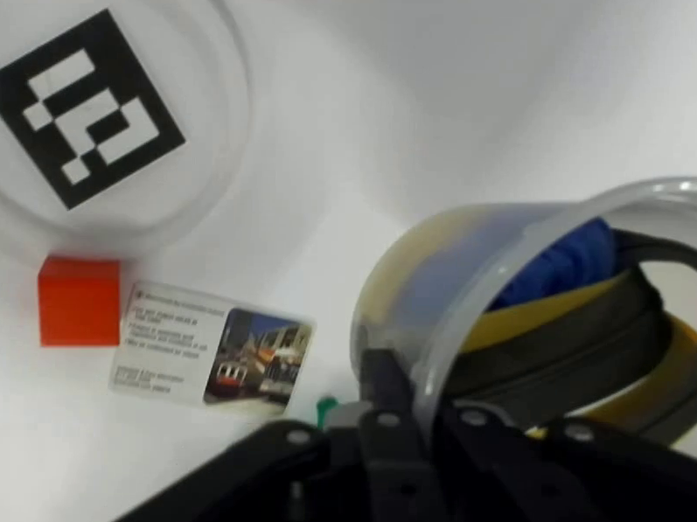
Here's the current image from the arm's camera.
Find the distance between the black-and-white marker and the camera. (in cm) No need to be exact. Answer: 25
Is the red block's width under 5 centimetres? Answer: Yes
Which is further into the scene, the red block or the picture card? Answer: picture card
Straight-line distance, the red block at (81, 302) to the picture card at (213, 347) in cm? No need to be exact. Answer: 7
